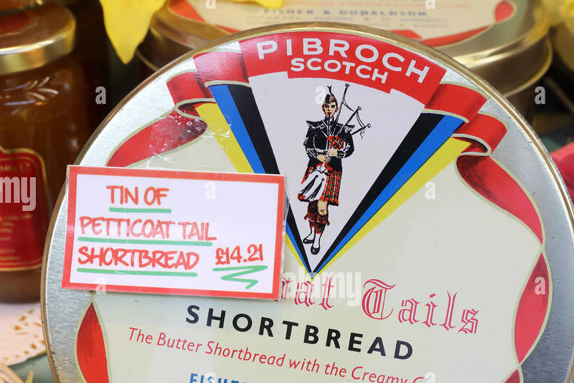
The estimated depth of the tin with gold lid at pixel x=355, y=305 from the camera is 35.6cm.
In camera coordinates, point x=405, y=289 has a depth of 35.3cm.
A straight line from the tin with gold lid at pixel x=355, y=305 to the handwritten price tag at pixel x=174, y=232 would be 7.0cm long.
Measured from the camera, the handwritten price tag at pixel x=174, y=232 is 35.0cm away.
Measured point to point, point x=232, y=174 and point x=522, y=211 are 10.5cm apart.
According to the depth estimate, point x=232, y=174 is 35.0cm from the camera.
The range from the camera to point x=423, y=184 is 35.1cm.
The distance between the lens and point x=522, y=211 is 35.1cm.
